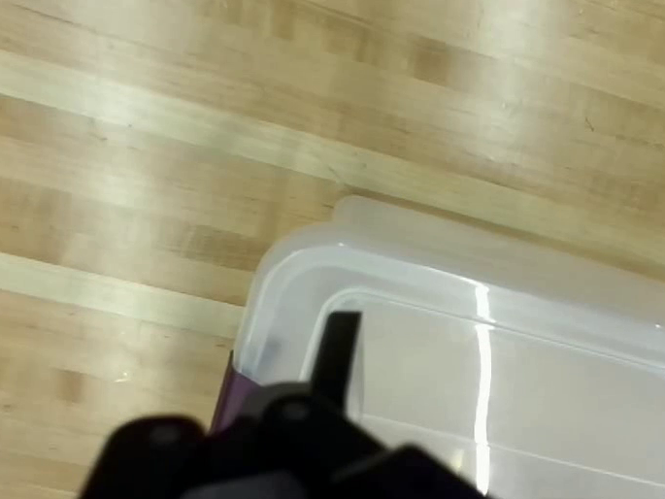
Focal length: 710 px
<question>Given the surface at (448,413) and the surface at (632,267), return the one closer to the camera.</question>
<answer>The nearer one is the surface at (448,413).</answer>
<question>For the log: distance between the surface at (571,351) and the surface at (182,492)? Round it.</question>
<answer>It comes to 28 centimetres.</answer>
<question>For the surface at (86,426) and the surface at (182,492), how much farther from the camera is the first? Round it.</question>
<answer>45 centimetres more distance.</answer>
